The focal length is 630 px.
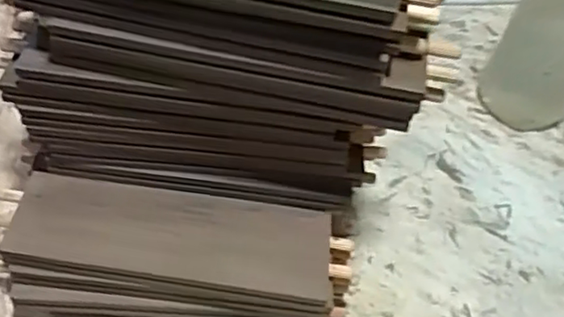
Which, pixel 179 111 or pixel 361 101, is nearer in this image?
pixel 361 101

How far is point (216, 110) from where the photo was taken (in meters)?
0.37

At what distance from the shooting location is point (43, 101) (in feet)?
1.22

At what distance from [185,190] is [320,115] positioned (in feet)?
0.40

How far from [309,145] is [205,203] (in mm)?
83

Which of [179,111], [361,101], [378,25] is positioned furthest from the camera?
[179,111]

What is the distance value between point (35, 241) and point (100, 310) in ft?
0.21

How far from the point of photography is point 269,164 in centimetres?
40.1

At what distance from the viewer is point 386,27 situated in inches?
11.48

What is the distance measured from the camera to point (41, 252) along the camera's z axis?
37.8cm

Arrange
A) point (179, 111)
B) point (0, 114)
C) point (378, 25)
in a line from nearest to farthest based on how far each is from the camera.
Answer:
point (378, 25) < point (179, 111) < point (0, 114)

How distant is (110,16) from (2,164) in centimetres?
23.7

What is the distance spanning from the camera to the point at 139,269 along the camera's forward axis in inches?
14.92

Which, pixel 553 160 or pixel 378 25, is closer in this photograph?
pixel 378 25

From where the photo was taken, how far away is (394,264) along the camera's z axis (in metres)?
0.47

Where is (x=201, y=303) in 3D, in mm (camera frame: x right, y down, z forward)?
(-52, 92, 397)

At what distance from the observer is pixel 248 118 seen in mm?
368

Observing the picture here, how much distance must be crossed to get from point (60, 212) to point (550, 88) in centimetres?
39.1

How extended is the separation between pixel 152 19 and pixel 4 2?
17.23 inches

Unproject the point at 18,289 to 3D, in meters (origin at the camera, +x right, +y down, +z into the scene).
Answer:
(-0.172, 0.086, 0.392)

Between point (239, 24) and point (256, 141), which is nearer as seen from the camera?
point (239, 24)

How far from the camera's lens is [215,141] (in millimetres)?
389

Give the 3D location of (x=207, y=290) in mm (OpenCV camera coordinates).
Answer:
(-46, 81, 385)
